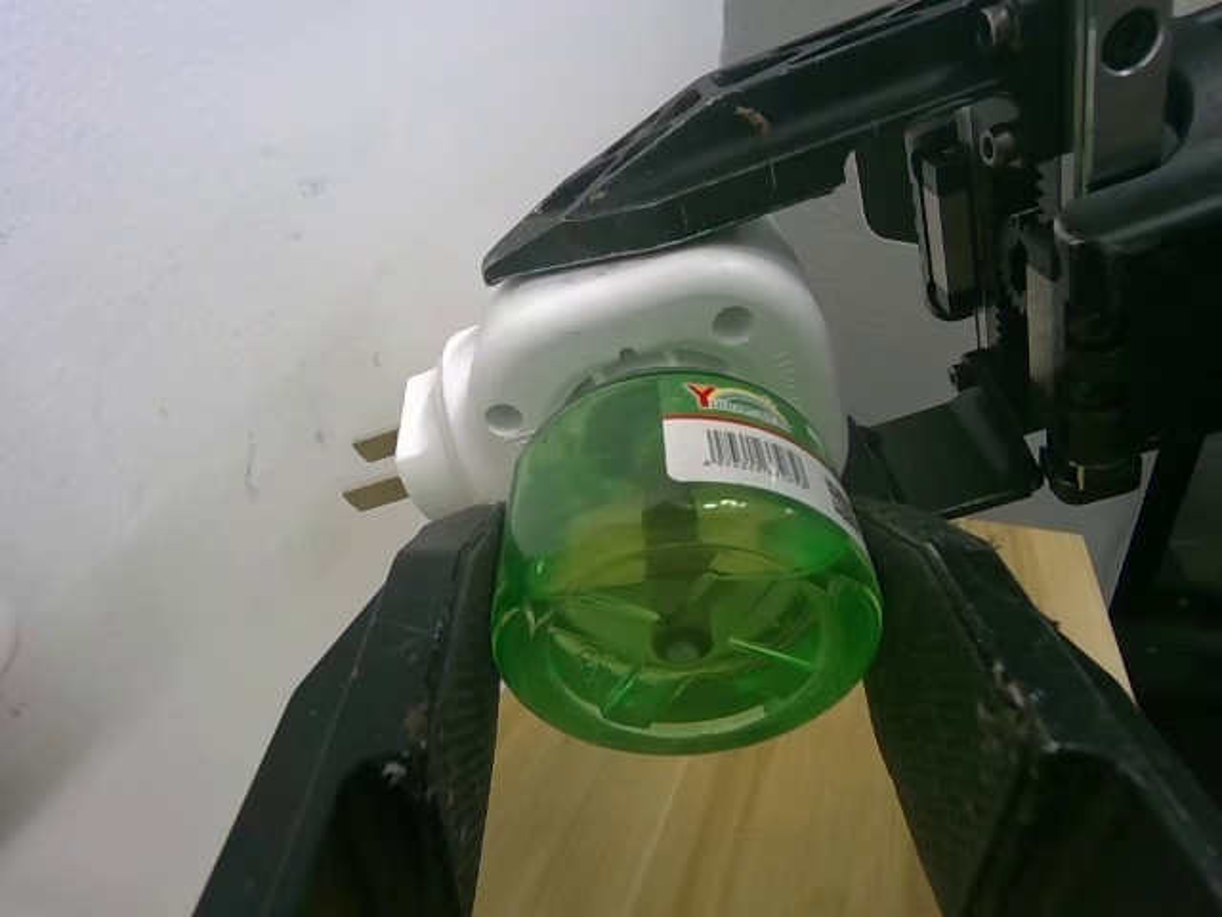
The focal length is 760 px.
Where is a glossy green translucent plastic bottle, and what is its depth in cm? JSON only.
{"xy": [684, 610], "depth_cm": 8.0}
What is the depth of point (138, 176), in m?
0.234
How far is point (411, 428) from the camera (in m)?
0.117
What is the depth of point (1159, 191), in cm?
9.0
